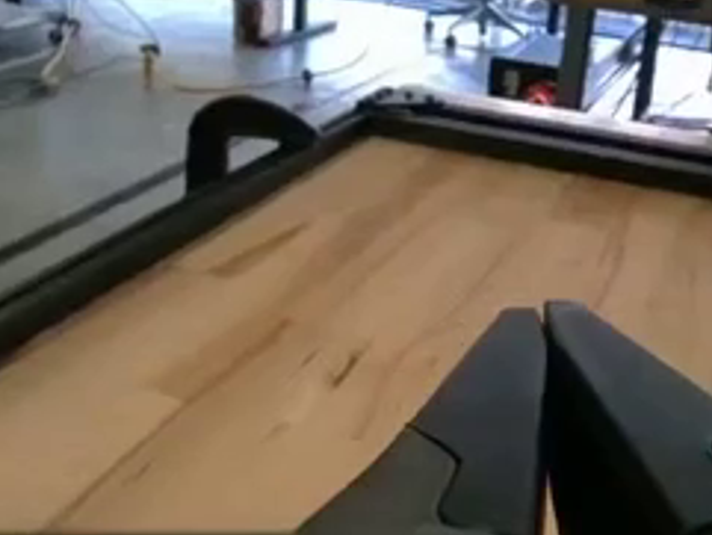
In three-dimensional space, how far apart are the surface at 137,4 and the surface at 125,418?

Approximately 5.1 m.

What's the depth to the surface at 125,418?

Approximately 0.4 m.

The surface at 1,31 and the surface at 618,87: which is further from the camera?

The surface at 1,31.

